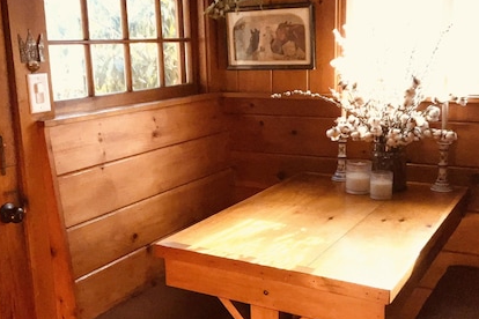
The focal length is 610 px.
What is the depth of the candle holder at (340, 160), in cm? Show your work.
Endpoints: (342, 138), (338, 182)
Real span ~ 18.9 cm
Span in pixels = sqrt((342 - 338)**2 + (182 - 138)**2) = 44 px
Depth = focal length * real span / span in pixels = 610 * 18.9 / 44 = 262.0 cm
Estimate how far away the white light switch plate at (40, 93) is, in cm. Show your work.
Endpoints: (37, 73), (41, 113)
Real span ~ 13.6 cm
Span in pixels = sqrt((41 - 37)**2 + (113 - 73)**2) = 40 px
Depth = focal length * real span / span in pixels = 610 * 13.6 / 40 = 207.4 cm
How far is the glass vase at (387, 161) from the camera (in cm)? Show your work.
Endpoints: (376, 139), (402, 191)
Real span ~ 22.6 cm
Span in pixels = sqrt((402 - 376)**2 + (191 - 139)**2) = 58 px
Depth = focal length * real span / span in pixels = 610 * 22.6 / 58 = 237.7 cm
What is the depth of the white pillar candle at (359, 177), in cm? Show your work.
Endpoints: (358, 160), (358, 194)
Real span ~ 13.4 cm
Span in pixels = 194 - 160 = 34 px
Depth = focal length * real span / span in pixels = 610 * 13.4 / 34 = 240.4 cm
